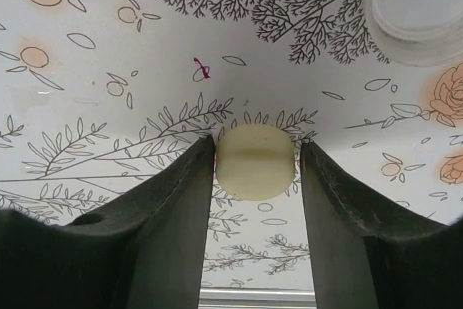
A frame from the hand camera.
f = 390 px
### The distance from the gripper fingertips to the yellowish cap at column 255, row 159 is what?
1.1 cm

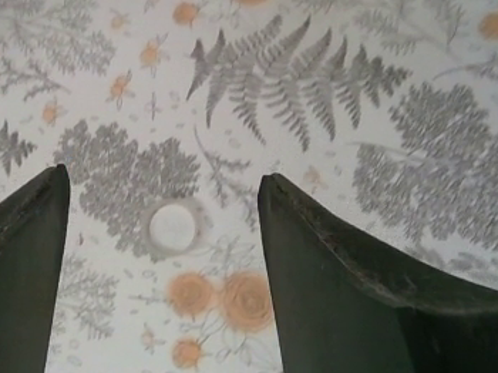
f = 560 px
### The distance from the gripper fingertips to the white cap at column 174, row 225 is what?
26.3 cm

